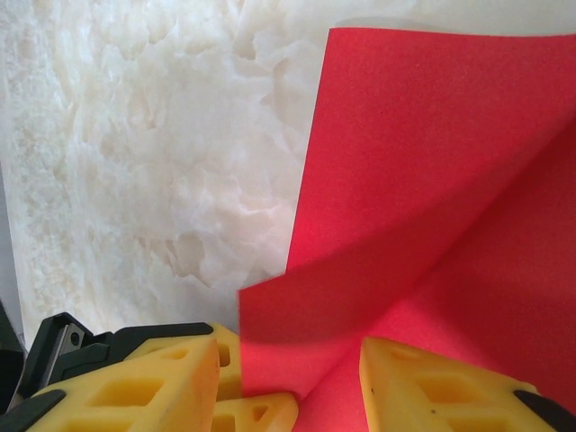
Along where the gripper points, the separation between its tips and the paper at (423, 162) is 0.027 m.
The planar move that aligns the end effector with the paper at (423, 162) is 0.037 m right and 0.044 m up.
